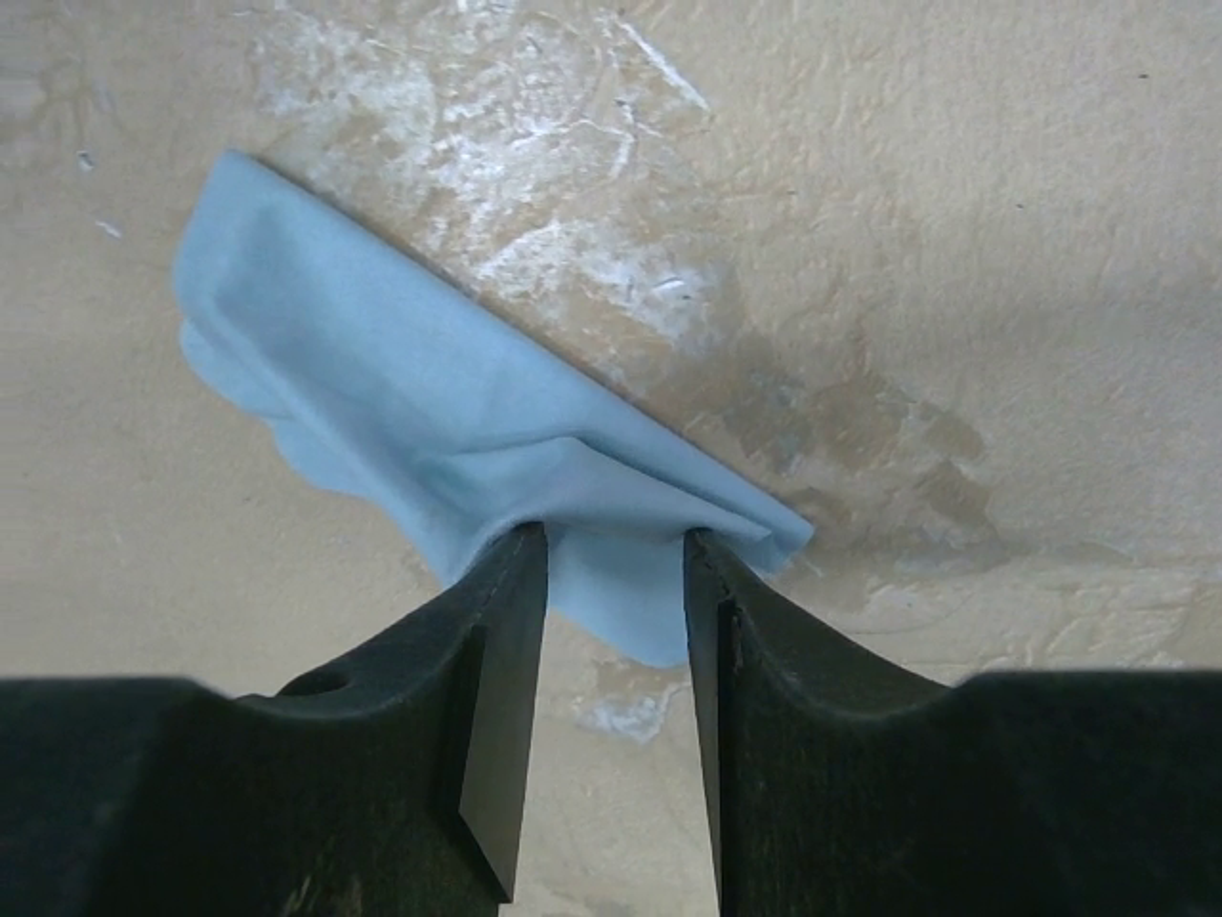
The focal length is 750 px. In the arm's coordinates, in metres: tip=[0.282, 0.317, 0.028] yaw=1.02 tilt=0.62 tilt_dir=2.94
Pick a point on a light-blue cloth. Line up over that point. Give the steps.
Light-blue cloth: at (396, 392)
Going straight down, the gripper lands at: (629, 529)
Gap right in the picture ≈ -0.051 m
Gap up in the picture ≈ 0.027 m
Picture right, in the arm's axes = (cos(yaw), sin(yaw)) = (cos(1.02), sin(1.02)) = (0.523, 0.852)
Picture up, in the arm's axes = (-sin(yaw), cos(yaw)) = (-0.852, 0.523)
Move = gap right * picture right + gap up * picture up = -0.051 * (0.523, 0.852) + 0.027 * (-0.852, 0.523) = (-0.050, -0.029) m
New position = tip + move = (0.282, 0.317) + (-0.050, -0.029) = (0.232, 0.288) m
Length of the move = sqrt((-0.050)^2 + (-0.029)^2) = 0.058 m
Already lined up (within 0.02 m)? 0.058 >= 0.02, so no
